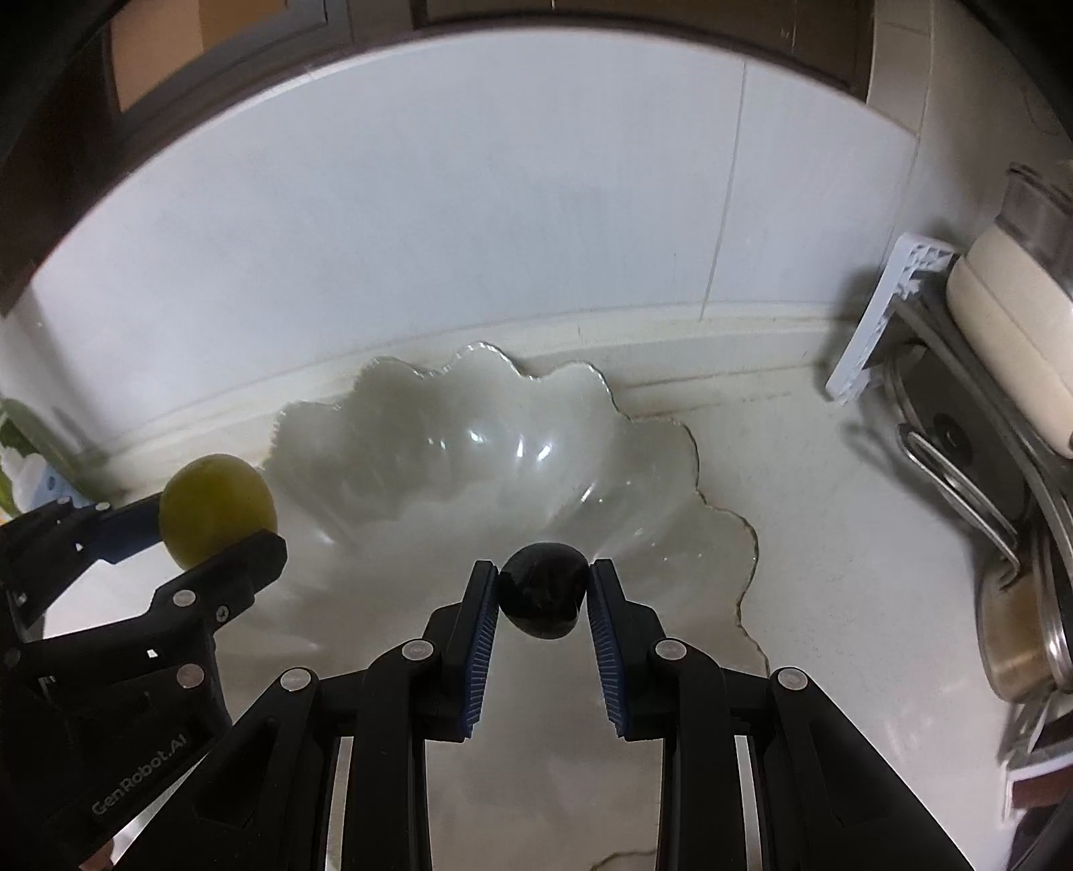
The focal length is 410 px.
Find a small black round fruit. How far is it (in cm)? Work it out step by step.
Position in the image: (542, 581)
Edges: (527, 633), (554, 542)
Size in pixels = √((554 − 527)² + (633 − 542)²) = 95 px
Real size ≈ 2.8 cm
Depth = focal length × real size / size in pixels = 410 × 2.8 / 95 = 12.1 cm
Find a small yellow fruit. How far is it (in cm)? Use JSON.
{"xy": [218, 500], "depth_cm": 10.3}
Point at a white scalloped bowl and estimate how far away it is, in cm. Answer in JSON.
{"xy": [404, 482], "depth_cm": 24.5}
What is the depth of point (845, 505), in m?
0.24
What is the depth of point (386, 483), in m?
0.24
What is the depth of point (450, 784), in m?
0.15
